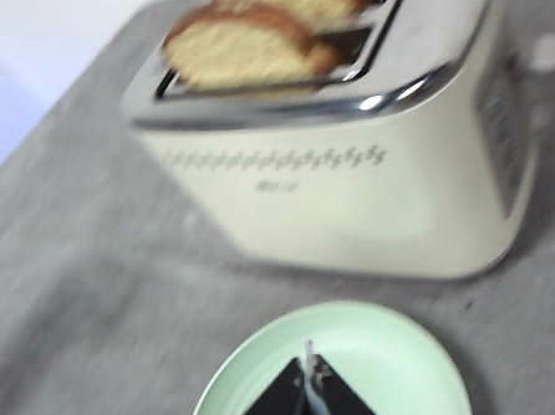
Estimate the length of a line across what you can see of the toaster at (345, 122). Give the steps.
Physical size ≈ 26.8 cm
Edge pixels: (128, 122), (529, 122)
Apparent size = 529 - 128 = 401 px
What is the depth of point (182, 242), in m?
0.577
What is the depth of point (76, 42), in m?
1.181
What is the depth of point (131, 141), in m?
0.749
